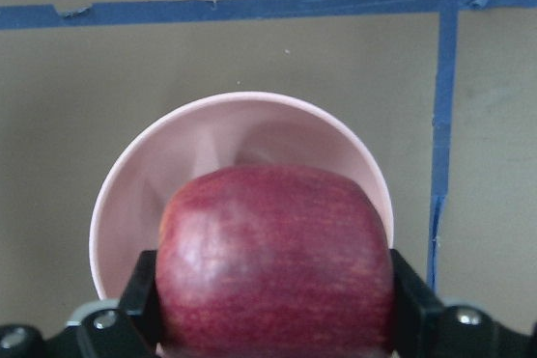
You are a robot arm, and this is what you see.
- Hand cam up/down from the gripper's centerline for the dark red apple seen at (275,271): up
